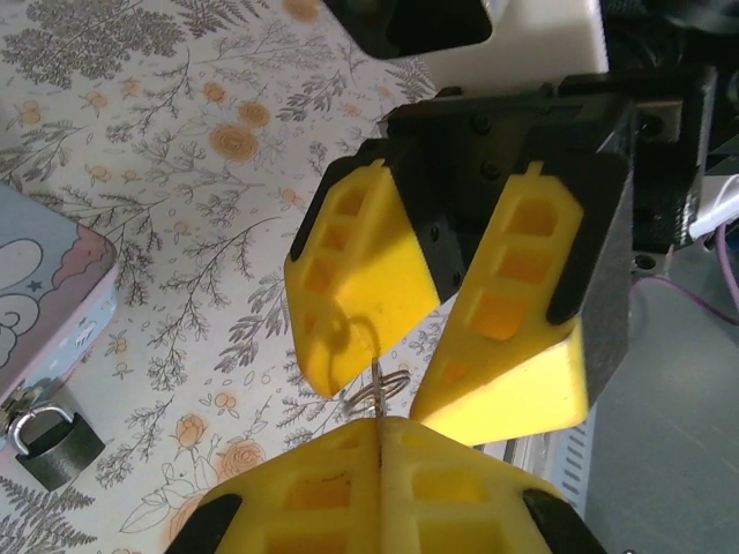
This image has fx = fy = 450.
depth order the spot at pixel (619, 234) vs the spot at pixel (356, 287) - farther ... the spot at pixel (356, 287)
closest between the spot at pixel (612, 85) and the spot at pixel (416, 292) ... the spot at pixel (612, 85)
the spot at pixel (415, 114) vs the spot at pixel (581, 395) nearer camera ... the spot at pixel (581, 395)
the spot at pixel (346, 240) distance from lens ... 0.125 metres
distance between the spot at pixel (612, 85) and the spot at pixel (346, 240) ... 0.080 metres
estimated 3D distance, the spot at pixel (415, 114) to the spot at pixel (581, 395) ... 0.091 metres
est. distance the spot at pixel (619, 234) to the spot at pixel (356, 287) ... 0.064 metres
